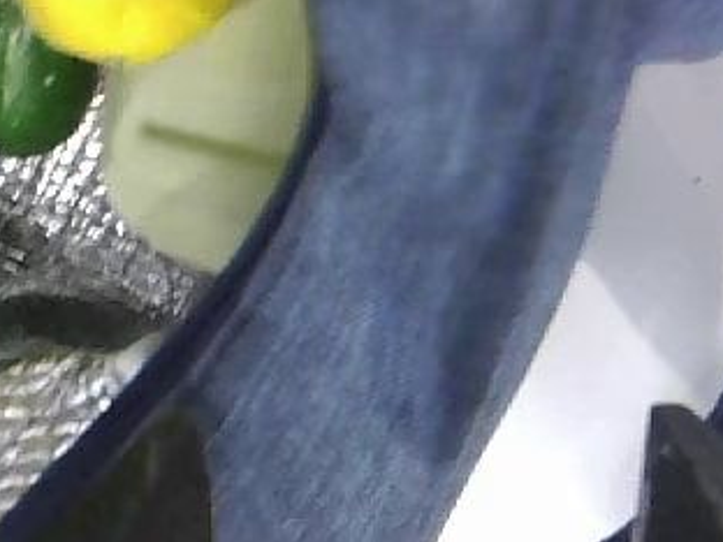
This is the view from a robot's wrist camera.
In this photo, of point (652, 165) and point (163, 455), the one closer to the camera is point (163, 455).
Comparing point (119, 475) and point (682, 283), the more distant object is point (682, 283).
distance from point (700, 302) to point (557, 362) is roughly 1.6 inches
The z-distance from the camera to point (605, 438) is 10.3 inches.
A string stretched from point (682, 283) to point (163, 455) would measure 6.7 inches.
